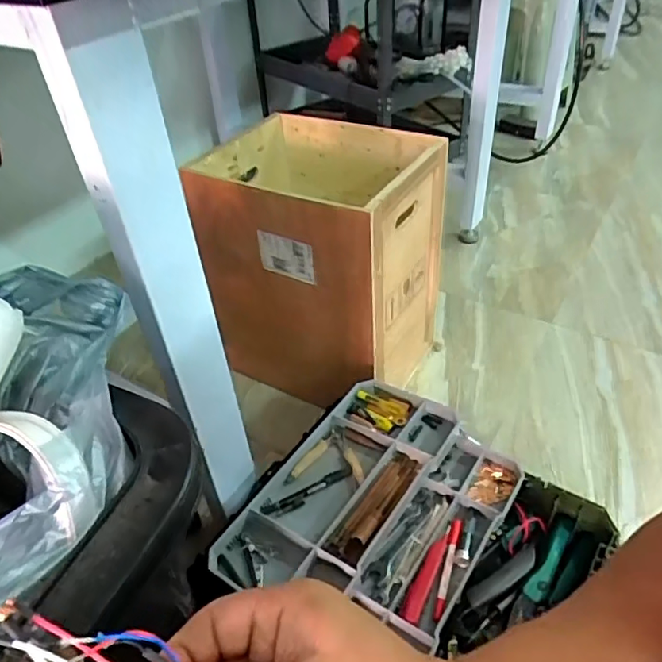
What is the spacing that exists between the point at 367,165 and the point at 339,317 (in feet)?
0.963

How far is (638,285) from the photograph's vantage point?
1.350 meters

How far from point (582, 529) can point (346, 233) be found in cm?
55.9

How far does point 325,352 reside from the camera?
1002 millimetres

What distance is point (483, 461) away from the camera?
839 mm

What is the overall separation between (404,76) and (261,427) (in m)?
1.082

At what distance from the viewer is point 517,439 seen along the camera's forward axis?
103.4 cm

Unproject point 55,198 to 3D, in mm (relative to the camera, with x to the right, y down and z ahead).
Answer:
(-600, -288, 1224)

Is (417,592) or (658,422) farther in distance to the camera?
(658,422)

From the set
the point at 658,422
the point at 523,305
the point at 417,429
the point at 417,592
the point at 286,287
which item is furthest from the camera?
the point at 523,305

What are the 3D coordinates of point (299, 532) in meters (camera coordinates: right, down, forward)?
(-0.041, 0.265, 0.740)

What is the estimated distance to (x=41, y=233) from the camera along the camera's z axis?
1.298m

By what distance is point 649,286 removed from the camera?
1356 millimetres

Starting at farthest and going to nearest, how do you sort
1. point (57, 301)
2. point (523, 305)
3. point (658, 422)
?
point (523, 305)
point (658, 422)
point (57, 301)

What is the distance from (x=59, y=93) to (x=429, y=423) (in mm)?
641

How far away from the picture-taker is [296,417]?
1.127m

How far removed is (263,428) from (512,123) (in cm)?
141.8

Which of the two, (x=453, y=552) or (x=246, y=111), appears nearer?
(x=453, y=552)

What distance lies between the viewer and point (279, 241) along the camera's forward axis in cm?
89.1

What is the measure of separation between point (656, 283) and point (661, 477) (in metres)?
0.589

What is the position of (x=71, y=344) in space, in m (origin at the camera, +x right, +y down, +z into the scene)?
(-0.231, 0.012, 0.499)

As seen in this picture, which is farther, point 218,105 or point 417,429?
point 218,105

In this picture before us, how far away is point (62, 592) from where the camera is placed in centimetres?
33.7
